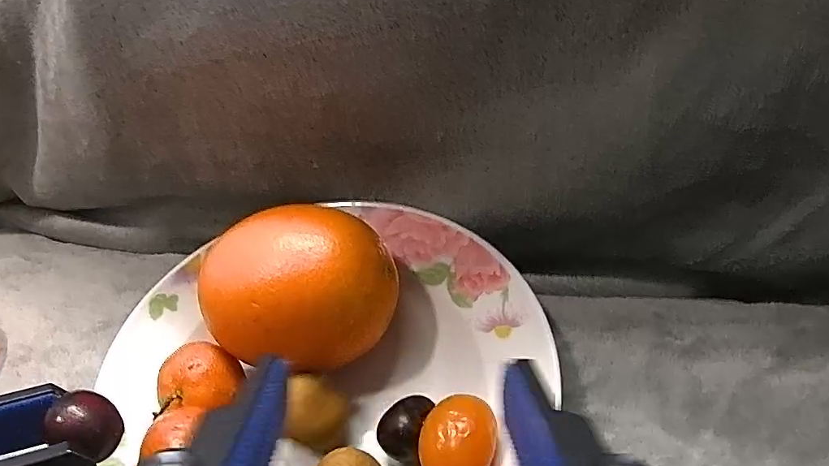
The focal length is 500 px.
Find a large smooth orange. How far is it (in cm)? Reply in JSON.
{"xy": [303, 283], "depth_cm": 16.0}
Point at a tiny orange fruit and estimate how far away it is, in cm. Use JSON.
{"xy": [460, 430], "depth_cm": 13.9}
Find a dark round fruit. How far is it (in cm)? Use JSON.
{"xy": [82, 419], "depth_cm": 11.1}
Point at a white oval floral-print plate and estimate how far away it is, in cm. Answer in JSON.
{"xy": [465, 317], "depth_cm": 19.0}
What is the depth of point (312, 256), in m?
0.162
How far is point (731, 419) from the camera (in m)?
0.149
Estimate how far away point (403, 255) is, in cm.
21.3
